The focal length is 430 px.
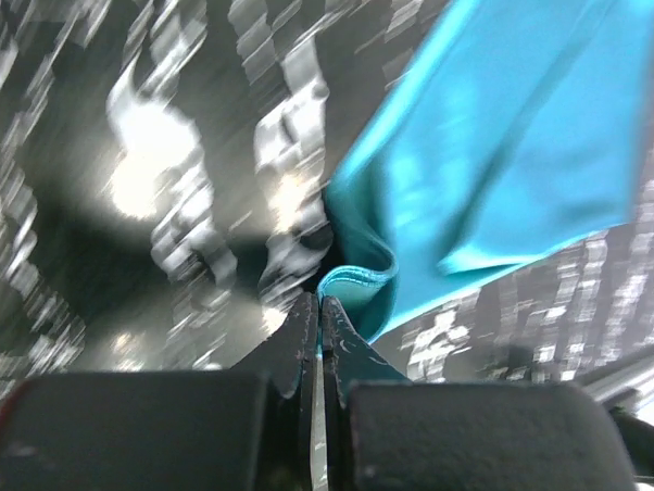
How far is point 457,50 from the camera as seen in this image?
0.229 metres

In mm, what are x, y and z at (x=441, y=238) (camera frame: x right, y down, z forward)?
(66, -4, 246)

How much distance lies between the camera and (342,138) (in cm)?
19.7

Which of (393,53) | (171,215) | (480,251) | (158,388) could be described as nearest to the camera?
(158,388)

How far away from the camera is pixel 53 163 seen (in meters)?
0.132

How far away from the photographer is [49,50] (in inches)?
4.95

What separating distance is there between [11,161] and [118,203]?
32 mm

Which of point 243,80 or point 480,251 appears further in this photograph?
point 480,251

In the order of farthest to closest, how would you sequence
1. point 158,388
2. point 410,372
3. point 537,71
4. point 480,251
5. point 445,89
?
point 537,71
point 480,251
point 445,89
point 410,372
point 158,388

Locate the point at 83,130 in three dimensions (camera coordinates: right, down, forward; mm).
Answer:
(-78, -37, 135)

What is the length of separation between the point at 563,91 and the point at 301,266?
24.2cm

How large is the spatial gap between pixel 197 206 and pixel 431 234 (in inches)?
5.34

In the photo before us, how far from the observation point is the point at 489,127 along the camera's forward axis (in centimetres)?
25.7

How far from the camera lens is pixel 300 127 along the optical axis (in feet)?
0.597

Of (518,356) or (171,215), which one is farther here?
(518,356)

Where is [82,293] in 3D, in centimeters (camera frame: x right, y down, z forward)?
(-8.4, 1.7, 14.3)

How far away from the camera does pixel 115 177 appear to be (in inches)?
5.62

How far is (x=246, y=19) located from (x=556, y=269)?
322 millimetres

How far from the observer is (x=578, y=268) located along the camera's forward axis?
0.386 meters

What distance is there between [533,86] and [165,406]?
1.019 ft

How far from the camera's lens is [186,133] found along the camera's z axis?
15.4cm

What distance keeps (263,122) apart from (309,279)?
7.4 cm

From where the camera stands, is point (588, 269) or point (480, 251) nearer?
point (480, 251)
